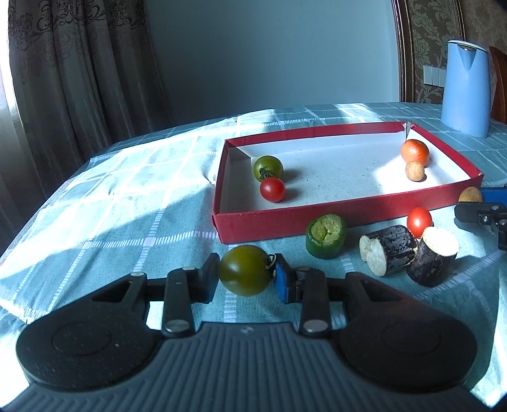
In this photo, the way the green fruit located at 326,232 must go, left or right, to reach the green tomato located at 243,273 is left.
the red cherry tomato located at 272,186 is the destination; in depth from the camera, the green tomato located at 243,273 goes farther
The vertical direction in the picture that takes the green tomato located at 243,273 to the red cherry tomato located at 272,186 is up.
The red cherry tomato located at 272,186 reaches the green fruit located at 326,232 after moving, by the camera's directions, 0.034 m to the right, 0.038 m down and 0.067 m back.
